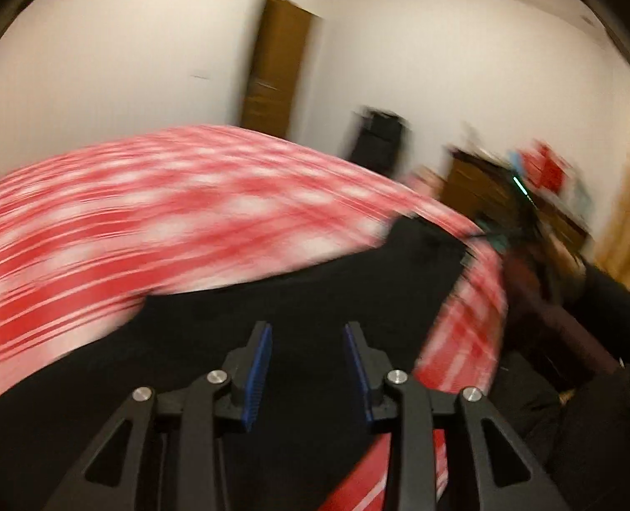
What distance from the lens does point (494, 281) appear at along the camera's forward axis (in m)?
0.479

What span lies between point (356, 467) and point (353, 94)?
111.96 inches

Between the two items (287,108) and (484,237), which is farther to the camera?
(287,108)

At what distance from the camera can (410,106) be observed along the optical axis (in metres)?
1.934

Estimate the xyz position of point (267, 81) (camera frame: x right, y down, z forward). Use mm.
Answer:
(-449, -1737, 2070)

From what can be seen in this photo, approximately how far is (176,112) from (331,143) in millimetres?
1679

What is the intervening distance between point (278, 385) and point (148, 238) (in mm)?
280

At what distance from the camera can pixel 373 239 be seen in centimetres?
43.1

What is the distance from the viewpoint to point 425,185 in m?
1.859

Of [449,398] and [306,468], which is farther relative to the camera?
[306,468]

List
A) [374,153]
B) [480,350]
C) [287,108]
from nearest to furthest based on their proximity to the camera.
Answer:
[480,350] → [374,153] → [287,108]

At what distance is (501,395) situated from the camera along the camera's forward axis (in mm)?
223

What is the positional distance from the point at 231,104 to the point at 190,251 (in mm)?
2474

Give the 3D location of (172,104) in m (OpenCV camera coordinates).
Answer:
(-1.214, -1.334, 1.672)

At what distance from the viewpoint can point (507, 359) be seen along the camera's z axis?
28.2 cm

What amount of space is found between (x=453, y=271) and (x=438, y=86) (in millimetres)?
2146

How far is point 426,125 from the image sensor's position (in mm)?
1900

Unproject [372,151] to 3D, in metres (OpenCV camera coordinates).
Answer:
(0.543, -0.972, 2.205)

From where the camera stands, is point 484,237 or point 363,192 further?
point 363,192

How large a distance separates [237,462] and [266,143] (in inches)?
43.28

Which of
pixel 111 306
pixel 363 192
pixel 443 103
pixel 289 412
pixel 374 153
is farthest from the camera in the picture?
pixel 374 153

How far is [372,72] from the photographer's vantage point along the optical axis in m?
2.028

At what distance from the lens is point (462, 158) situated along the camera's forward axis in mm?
1393
